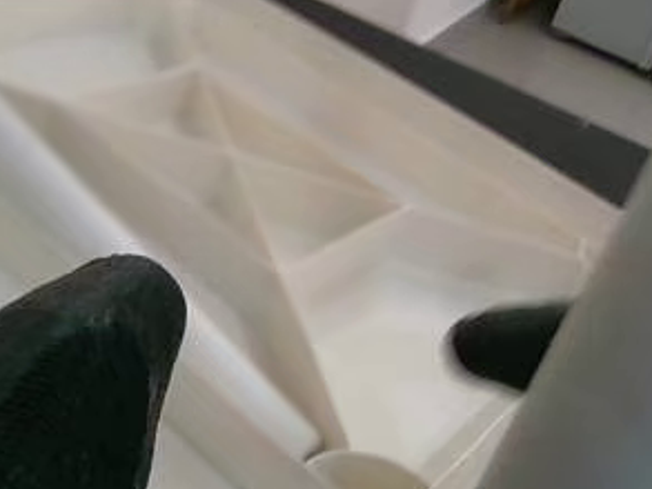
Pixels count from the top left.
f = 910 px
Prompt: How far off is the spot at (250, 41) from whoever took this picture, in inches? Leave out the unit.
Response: 24.3

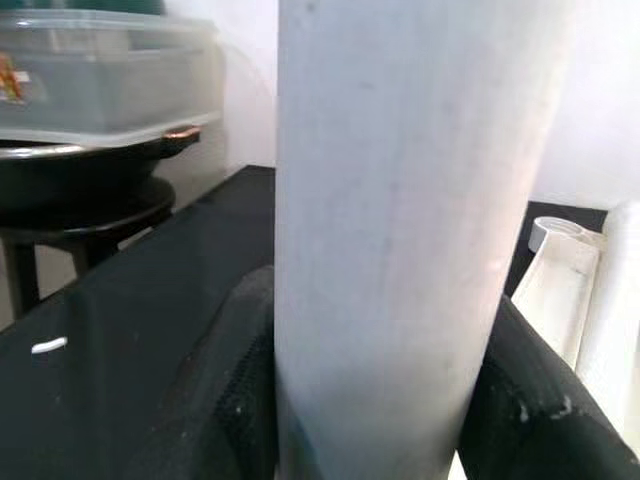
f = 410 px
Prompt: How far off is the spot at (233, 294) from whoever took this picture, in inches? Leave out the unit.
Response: 2.9

